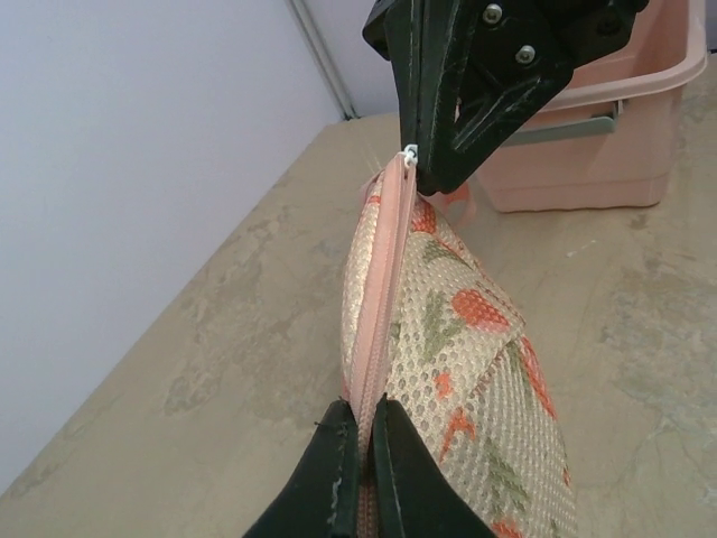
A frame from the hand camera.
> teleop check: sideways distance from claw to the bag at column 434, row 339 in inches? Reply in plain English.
Around 0.7 in right.
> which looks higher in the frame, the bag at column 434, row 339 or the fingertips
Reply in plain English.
In the frame, the bag at column 434, row 339 appears higher than the fingertips.
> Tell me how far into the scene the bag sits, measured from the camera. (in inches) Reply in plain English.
Close to 4.4 in.
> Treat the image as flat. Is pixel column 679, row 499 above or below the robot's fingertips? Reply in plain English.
Pixel column 679, row 499 appears below the robot's fingertips in the image.
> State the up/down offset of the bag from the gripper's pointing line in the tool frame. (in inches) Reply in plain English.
Nudge it 0.3 in up.
